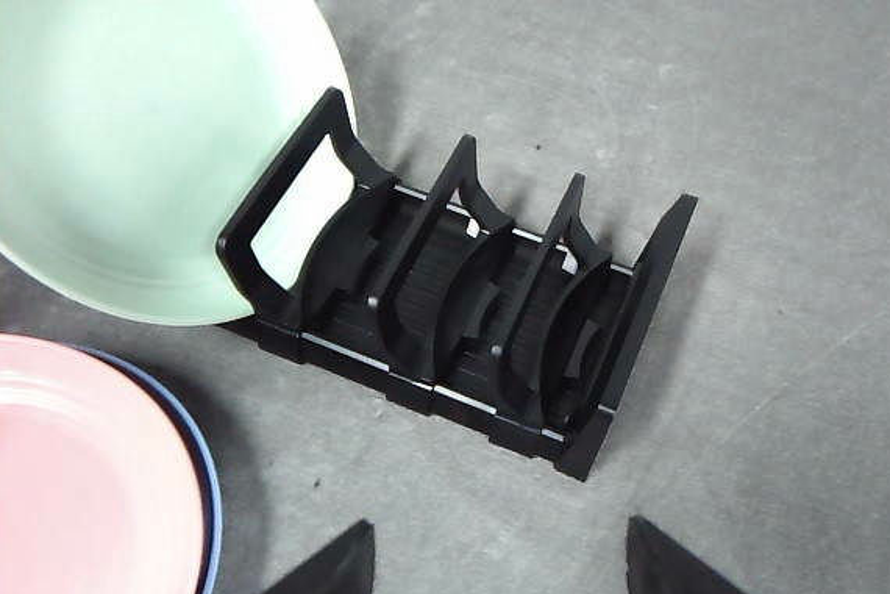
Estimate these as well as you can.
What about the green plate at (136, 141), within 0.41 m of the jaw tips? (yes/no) Yes.
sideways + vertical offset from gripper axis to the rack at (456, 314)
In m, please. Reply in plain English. Go 0.022 m left and 0.029 m down.
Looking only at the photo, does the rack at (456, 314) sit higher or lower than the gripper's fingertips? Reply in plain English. The rack at (456, 314) is higher in the photo.
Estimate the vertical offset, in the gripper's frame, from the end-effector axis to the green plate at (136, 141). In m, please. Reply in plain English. Move the gripper 0.054 m up.
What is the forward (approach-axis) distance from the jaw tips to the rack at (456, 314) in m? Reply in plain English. The rack at (456, 314): 0.237 m.
